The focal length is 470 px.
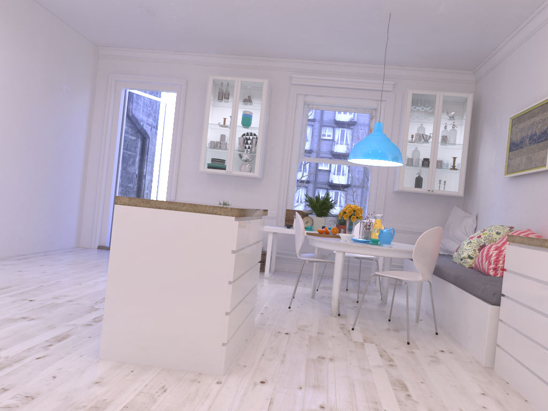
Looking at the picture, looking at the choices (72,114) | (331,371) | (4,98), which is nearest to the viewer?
(331,371)

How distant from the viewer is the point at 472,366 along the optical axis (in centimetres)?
295

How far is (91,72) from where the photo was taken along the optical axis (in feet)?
22.3

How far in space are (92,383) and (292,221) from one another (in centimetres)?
435

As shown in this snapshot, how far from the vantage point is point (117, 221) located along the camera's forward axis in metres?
2.44

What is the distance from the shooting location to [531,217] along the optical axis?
4238 millimetres

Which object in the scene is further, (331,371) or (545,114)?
(545,114)

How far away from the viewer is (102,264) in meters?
5.51

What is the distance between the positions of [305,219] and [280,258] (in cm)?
81

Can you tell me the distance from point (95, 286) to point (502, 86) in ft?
15.7

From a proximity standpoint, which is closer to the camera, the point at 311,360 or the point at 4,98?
the point at 311,360

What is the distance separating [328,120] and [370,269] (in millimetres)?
2177

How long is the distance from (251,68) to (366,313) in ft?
13.1

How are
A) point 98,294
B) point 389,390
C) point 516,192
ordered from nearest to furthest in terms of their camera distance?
1. point 389,390
2. point 98,294
3. point 516,192

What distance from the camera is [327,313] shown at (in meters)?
4.09

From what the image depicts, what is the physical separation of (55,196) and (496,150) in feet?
17.9

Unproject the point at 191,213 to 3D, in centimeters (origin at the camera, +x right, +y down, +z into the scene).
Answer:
(-42, 4, 240)

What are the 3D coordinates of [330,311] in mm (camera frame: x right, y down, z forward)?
(499, 934, 4192)

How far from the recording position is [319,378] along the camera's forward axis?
2.48 metres

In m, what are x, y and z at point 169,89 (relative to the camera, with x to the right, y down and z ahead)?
(-1.51, -1.68, 6.88)

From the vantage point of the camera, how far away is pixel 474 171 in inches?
238

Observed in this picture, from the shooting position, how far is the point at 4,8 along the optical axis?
494 cm
